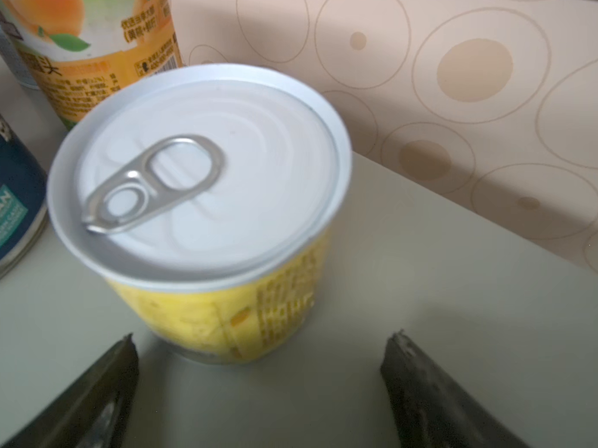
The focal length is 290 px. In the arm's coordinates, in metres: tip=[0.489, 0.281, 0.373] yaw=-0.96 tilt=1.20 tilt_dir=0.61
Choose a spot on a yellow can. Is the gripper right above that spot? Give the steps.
Yellow can: at (198, 183)
Spot straight below the gripper: (259, 351)
Error right in the image ~ -0.014 m
Error up in the image ~ 0.025 m
Image right, in the arm's axes = (cos(yaw), sin(yaw)) = (cos(-0.96), sin(-0.96)) = (0.574, -0.819)
Image up, in the arm's axes = (-sin(yaw), cos(yaw)) = (0.819, 0.574)
Move = error right * image right + error up * image up = -0.014 * (0.574, -0.819) + 0.025 * (0.819, 0.574) = (0.012, 0.026) m
New position = tip + move = (0.489, 0.281) + (0.012, 0.026) = (0.501, 0.307) m
Length of the move = sqrt(0.012**2 + 0.026**2) = 0.029 m
Lined up (within 0.02 m)? 0.029 >= 0.02, so no
